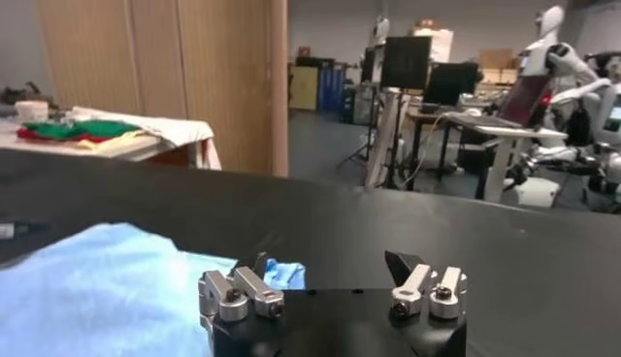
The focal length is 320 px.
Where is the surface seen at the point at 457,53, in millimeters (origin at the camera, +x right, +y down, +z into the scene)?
(2960, -2649, 6464)

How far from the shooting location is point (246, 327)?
5.61 inches

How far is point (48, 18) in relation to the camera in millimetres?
1839

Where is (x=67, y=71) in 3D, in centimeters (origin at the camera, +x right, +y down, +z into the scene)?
(-152.1, -69.7, 195.9)

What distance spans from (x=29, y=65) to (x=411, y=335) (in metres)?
4.699

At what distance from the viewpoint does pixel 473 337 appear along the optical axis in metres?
0.287

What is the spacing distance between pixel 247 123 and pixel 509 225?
1.722 meters

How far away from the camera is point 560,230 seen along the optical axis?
49.2cm

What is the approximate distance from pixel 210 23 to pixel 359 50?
18.167 ft

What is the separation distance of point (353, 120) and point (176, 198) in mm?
5783

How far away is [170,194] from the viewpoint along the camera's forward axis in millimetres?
567

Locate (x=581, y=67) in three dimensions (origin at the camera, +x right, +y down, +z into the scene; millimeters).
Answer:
(1831, -790, 2148)

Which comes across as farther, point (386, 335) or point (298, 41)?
point (298, 41)

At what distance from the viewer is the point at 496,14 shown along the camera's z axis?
6.010m

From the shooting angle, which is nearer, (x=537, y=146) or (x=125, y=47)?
(x=537, y=146)

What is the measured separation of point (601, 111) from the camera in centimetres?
150.9

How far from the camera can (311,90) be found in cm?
678.2

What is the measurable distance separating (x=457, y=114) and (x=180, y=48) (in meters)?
1.580

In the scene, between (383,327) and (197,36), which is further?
(197,36)

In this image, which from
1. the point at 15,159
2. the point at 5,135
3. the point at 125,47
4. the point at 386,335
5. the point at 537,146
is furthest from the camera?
the point at 125,47

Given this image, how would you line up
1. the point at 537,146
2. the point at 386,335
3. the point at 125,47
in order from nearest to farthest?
the point at 386,335 → the point at 537,146 → the point at 125,47

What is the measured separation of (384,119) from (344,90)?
13.274 feet

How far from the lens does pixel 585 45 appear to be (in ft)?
20.062
